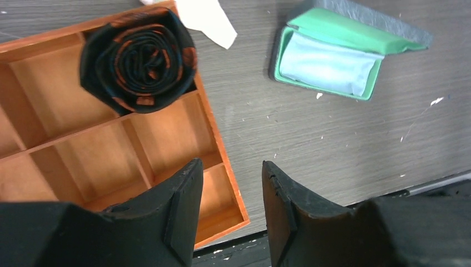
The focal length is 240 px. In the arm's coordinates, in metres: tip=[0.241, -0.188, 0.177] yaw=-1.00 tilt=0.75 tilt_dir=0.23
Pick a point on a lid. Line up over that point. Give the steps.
Lid: at (337, 21)
Going straight down, the gripper lands at: (194, 127)
Gap right in the image ≈ 0.148 m
Gap up in the image ≈ 0.119 m
Image right, in the arm's axes = (cos(yaw), sin(yaw)) = (cos(-1.00), sin(-1.00)) = (0.540, -0.841)
Image up, in the arm's axes = (-sin(yaw), cos(yaw)) = (0.841, 0.540)
Move = gap right × image right + gap up × image up = 0.148 × (0.540, -0.841) + 0.119 × (0.841, 0.540) = (0.180, -0.060) m
New position = tip + move = (0.241, -0.188) + (0.180, -0.060) = (0.421, -0.248) m
Length of the move = √(0.180² + (-0.060)²) = 0.190 m
Lined up before moving (within 0.02 m)? 0.190 ≥ 0.02, so no
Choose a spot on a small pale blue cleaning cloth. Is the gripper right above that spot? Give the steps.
Small pale blue cleaning cloth: at (324, 65)
Going straight down, the gripper lands at: (194, 127)
Gap right in the image ≈ 0.177 m
Gap up in the image ≈ 0.080 m
Image right, in the arm's axes = (cos(yaw), sin(yaw)) = (cos(-1.00), sin(-1.00)) = (0.540, -0.841)
Image up, in the arm's axes = (-sin(yaw), cos(yaw)) = (0.841, 0.540)
Move = gap right × image right + gap up × image up = 0.177 × (0.540, -0.841) + 0.080 × (0.841, 0.540) = (0.163, -0.106) m
New position = tip + move = (0.241, -0.188) + (0.163, -0.106) = (0.404, -0.294) m
Length of the move = √(0.163² + (-0.106)²) = 0.194 m
Lined up (within 0.02 m)? 0.194 ≥ 0.02, so no
